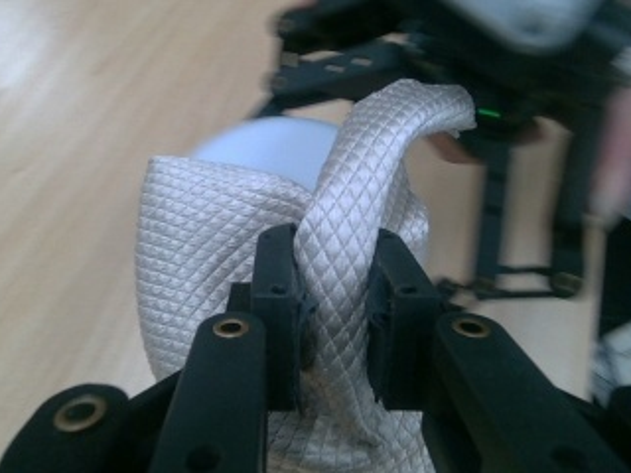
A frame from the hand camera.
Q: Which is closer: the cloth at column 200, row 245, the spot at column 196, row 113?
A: cloth at column 200, row 245
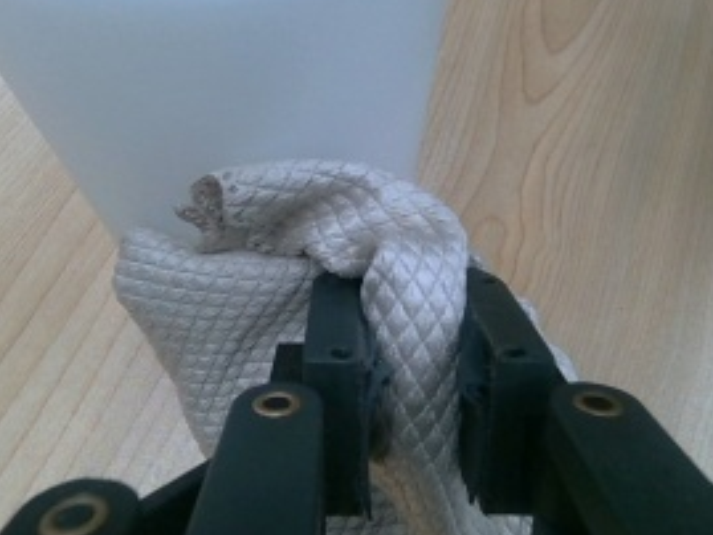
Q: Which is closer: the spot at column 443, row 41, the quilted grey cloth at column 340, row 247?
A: quilted grey cloth at column 340, row 247
